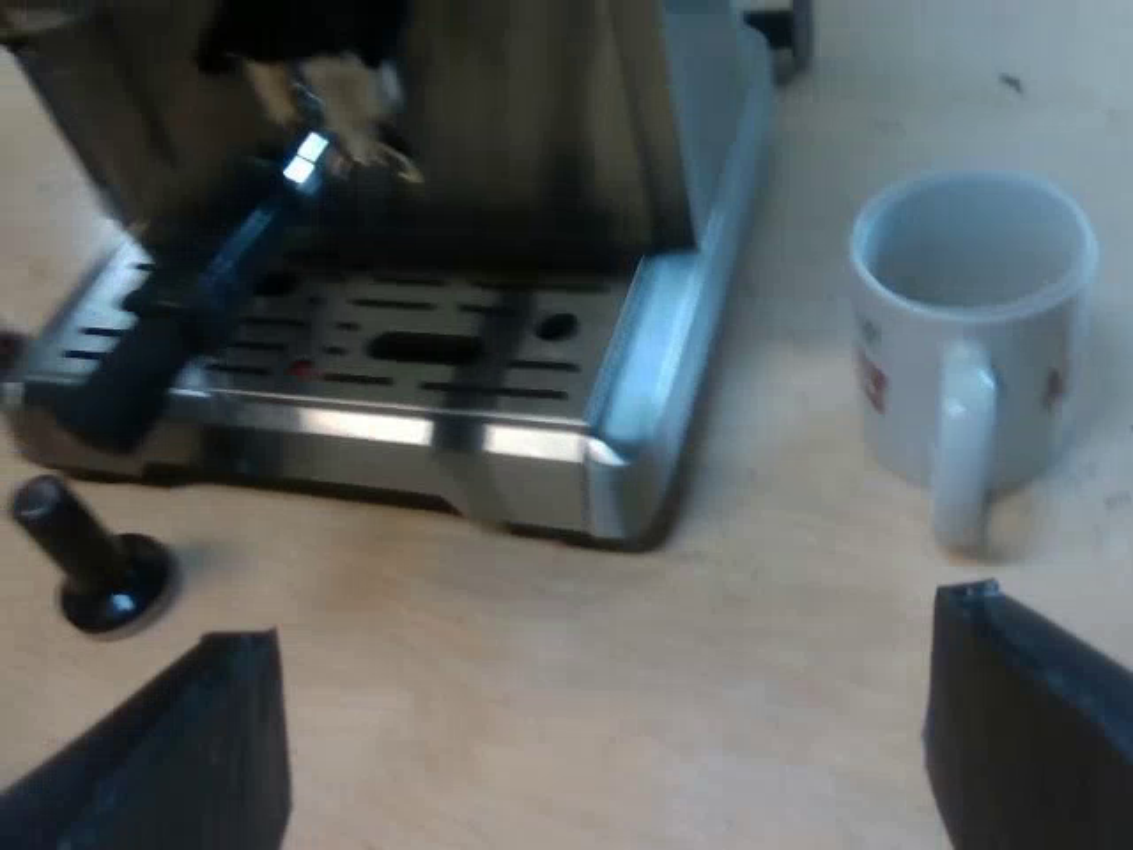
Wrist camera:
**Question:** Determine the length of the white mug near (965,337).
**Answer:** Looks like 12.6 centimetres.

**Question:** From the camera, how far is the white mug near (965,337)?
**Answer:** It's roughly 36.8 centimetres from the lens.

